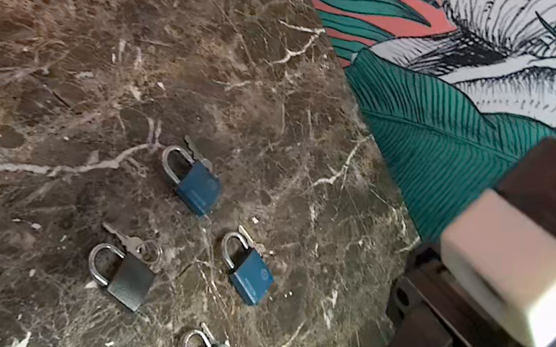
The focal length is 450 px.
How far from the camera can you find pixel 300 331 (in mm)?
476

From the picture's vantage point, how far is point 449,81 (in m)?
0.700

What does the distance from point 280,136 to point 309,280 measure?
15.9cm

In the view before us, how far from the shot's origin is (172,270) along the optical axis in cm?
39.1

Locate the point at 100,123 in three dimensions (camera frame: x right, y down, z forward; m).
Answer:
(-0.146, -0.040, 0.379)

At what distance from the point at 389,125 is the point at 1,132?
0.601 m

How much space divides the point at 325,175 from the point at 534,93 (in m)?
0.333

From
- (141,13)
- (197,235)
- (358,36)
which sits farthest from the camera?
(358,36)

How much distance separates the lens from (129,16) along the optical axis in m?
0.432

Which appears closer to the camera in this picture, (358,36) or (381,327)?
(381,327)

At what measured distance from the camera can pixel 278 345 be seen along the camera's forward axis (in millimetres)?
450

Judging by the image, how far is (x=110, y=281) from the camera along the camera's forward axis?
341 millimetres

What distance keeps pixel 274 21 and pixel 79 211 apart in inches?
14.74

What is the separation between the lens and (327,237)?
0.553 m

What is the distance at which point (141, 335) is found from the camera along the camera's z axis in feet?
1.166

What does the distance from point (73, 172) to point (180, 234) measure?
0.102 meters

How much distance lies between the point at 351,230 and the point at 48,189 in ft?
1.222

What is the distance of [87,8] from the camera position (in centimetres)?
40.2

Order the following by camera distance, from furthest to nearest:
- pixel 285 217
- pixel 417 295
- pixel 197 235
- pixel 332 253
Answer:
pixel 332 253 > pixel 285 217 > pixel 197 235 > pixel 417 295

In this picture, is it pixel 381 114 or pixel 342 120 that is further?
pixel 381 114

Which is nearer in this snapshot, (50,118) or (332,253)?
(50,118)

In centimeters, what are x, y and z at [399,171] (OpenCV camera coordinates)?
(21.4, -0.6, 79.5)

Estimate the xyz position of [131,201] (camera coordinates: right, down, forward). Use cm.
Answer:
(-11.9, 2.0, 38.0)
